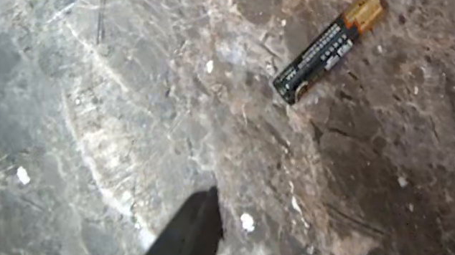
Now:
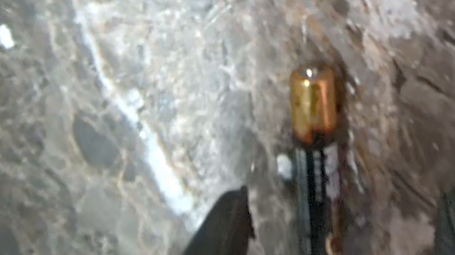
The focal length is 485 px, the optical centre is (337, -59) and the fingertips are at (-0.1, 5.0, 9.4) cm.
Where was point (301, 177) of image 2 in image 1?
[261, 227]
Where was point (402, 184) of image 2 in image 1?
[335, 212]
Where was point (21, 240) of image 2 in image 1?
out of view
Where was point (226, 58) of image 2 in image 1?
[191, 150]
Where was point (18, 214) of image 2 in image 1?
out of view
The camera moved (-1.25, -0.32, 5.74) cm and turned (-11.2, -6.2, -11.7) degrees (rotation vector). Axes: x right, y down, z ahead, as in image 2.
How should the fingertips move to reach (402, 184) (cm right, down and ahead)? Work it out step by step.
Match in image 1: (335, 212)
Lens distortion: small
Corrected for the turn = (335, 212) rotated by (11.2, 6.2, 11.7) degrees = (344, 99)
Disparity in y = 99 - 184 = -85 px
Pixels from centre = 99 - (-59) = 158 px
Depth = (focal length × move down - pixels from centre × move ahead) / disparity = (485 × (-0.32) - 158 × 5.74) / (-85) = (-155.2 - 906.92) / (-85) = -1062.12 / (-85) = 12.5 cm
Right of the camera ≈ 1.7 cm
Down from the camera ≈ 5.9 cm
From the fingertips = (right, down, depth) - fingertips = (1.7, 5.9, 12.5) - (-0.1, 5.0, 9.4) = (1.8, 0.9, 3.1) cm
Between the fingers? no
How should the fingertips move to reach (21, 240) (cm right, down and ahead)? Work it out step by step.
Match in image 1: out of view, so can't triangulate
Estimated depth ≈ 11.8 cm
Right of the camera ≈ -7.7 cm
Down from the camera ≈ 6.8 cm
From the fingertips = (right, down, depth) - fingertips = (-7.7, 6.8, 11.8) - (-0.1, 5.0, 9.4) = (-7.6, 1.8, 2.4) cm
Between the fingers? no
